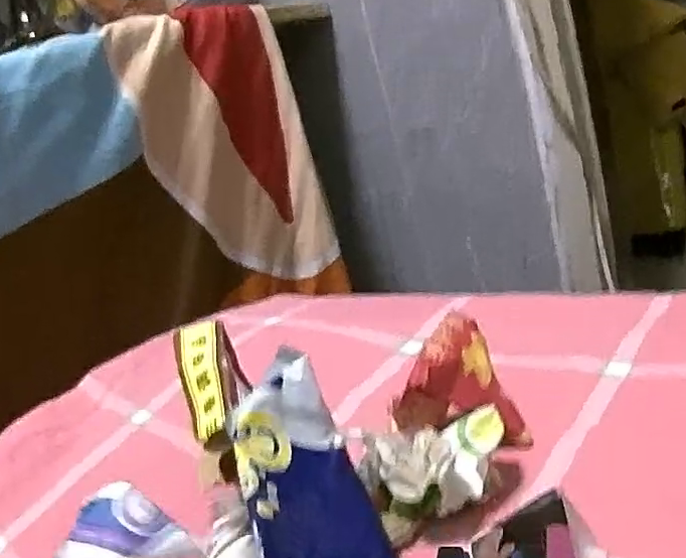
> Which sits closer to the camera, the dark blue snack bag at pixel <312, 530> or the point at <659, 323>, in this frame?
the dark blue snack bag at pixel <312, 530>
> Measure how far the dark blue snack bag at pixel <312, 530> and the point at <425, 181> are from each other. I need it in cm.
60.9 centimeters
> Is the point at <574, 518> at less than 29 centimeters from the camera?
yes
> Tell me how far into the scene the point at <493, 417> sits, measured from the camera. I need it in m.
0.190 meters
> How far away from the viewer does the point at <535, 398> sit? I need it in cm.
23.5 centimeters
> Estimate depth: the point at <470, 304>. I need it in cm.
33.4 centimeters
